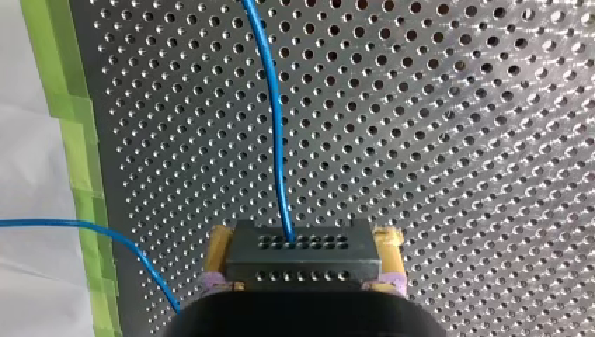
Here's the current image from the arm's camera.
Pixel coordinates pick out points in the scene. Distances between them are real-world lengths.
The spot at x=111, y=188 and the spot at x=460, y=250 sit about 14.4 in from each other.
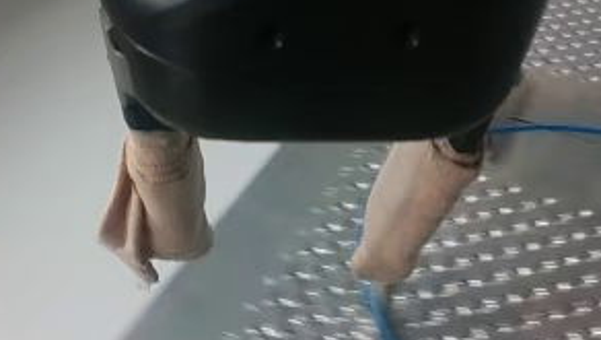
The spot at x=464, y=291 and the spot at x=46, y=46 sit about 65.3 in from each other.
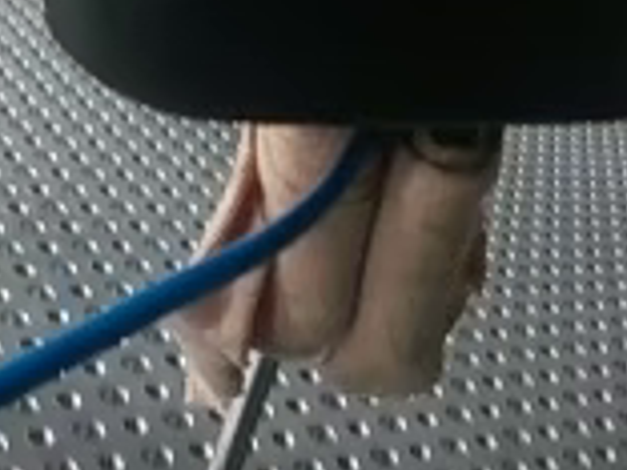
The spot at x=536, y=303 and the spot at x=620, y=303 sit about 1.9 in from each other.
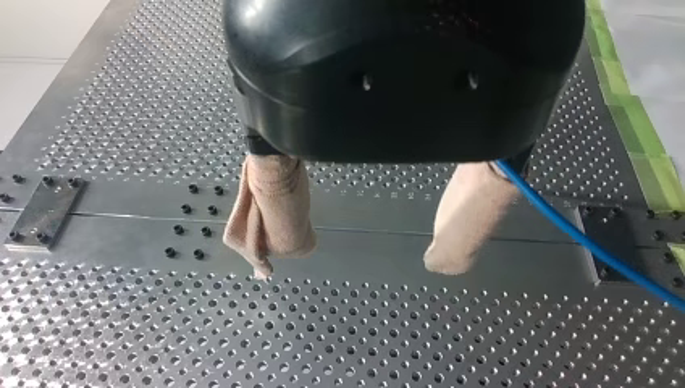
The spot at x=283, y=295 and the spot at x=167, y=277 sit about 4.8 in from each other.
